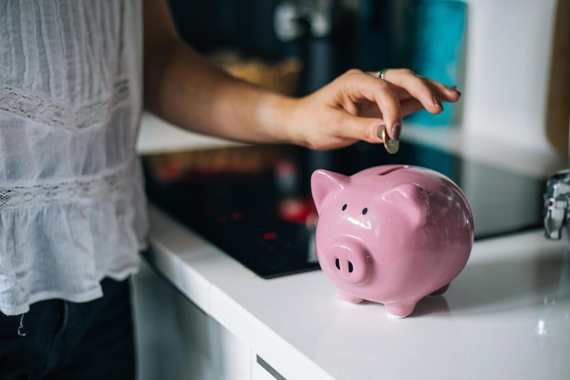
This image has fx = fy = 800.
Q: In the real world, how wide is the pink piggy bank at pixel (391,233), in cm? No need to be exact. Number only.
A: 14
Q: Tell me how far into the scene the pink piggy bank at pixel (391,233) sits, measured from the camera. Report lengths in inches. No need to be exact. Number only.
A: 28
